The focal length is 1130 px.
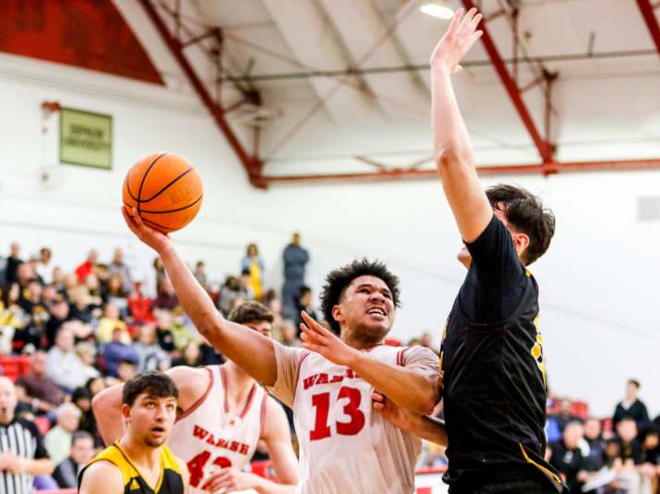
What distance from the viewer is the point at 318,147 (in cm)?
2238

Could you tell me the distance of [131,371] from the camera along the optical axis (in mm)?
13656

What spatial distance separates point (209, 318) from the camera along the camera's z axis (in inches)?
182

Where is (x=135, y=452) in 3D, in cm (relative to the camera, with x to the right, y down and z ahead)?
(-106, 112, 614)

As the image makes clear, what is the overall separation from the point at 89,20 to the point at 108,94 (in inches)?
53.7

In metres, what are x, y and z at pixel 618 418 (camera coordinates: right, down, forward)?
(3.70, 2.20, 14.40)

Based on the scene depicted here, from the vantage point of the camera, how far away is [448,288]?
2075 cm

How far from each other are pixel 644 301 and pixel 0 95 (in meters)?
11.4

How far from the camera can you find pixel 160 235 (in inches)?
183

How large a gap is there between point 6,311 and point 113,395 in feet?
28.0

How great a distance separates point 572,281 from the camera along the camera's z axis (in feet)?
63.6

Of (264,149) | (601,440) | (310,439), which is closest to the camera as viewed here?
(310,439)

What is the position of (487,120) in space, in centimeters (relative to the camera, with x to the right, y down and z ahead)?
(285, -230, 2035)

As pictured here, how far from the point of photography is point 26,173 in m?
19.1

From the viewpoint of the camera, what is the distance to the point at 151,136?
70.1 ft

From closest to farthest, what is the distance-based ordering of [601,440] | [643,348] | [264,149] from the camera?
[601,440] → [643,348] → [264,149]

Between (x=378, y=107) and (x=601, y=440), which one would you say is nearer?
(x=601, y=440)

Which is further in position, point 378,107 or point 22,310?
point 378,107

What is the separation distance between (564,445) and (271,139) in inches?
459

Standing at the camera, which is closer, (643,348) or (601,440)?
(601,440)

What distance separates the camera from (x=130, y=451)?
6.13 m

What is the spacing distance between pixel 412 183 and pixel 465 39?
17.3 m

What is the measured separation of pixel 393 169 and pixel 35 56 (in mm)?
6874
